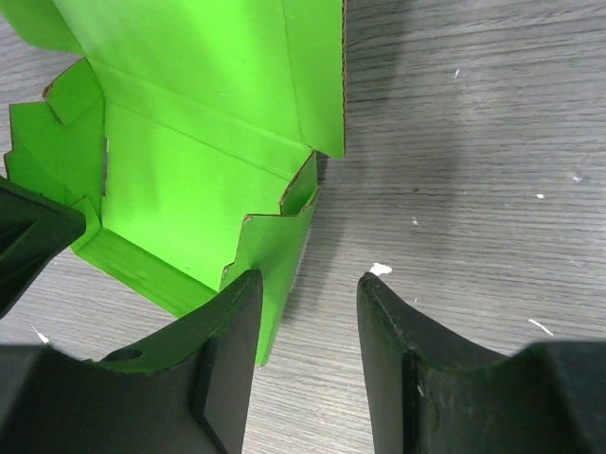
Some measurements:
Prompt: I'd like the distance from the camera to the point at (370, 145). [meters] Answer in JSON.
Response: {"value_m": 0.159}

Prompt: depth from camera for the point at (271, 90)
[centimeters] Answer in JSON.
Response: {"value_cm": 13.1}

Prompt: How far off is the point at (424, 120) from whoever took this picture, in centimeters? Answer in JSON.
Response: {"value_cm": 14.7}

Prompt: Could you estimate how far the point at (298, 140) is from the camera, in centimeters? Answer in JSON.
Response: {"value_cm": 14.9}

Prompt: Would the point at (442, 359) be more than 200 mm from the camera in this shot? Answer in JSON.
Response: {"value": false}

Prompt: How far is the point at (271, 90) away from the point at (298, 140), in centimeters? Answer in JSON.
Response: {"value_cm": 2.3}

